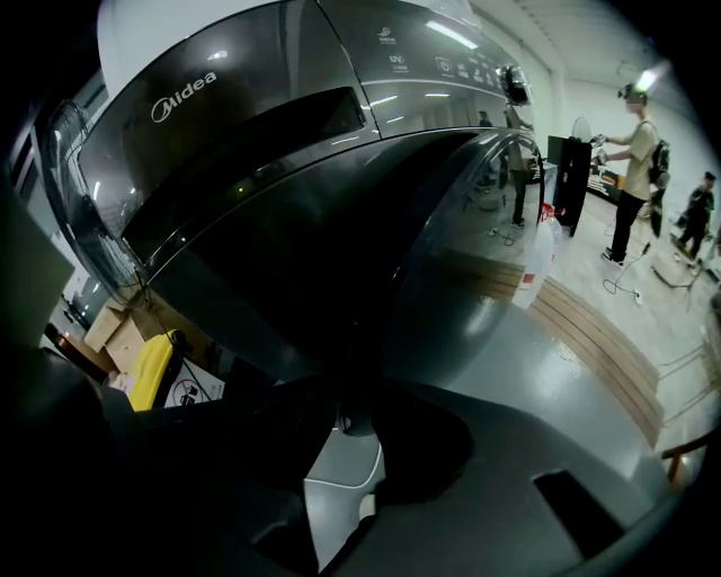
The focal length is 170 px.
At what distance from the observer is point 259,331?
0.14 meters

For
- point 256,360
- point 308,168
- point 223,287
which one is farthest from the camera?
point 256,360

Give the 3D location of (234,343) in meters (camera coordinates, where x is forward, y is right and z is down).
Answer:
(0.137, -0.115, 0.048)

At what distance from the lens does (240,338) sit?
0.447 ft

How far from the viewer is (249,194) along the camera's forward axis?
79mm

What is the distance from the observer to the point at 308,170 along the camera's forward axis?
0.273 feet

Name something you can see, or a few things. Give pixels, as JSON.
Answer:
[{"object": "door", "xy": [428, 260]}]

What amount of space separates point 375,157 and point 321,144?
35 millimetres

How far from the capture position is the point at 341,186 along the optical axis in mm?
96

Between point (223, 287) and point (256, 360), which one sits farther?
point (256, 360)

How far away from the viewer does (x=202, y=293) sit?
0.10m

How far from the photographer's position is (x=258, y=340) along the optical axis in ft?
0.48

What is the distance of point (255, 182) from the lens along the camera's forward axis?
0.08m

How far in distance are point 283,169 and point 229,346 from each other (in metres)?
0.16

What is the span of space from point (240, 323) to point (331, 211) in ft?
0.38

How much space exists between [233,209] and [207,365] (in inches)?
49.97

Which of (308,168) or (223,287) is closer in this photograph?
(308,168)

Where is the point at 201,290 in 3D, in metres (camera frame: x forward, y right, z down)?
(0.097, -0.112, -0.001)
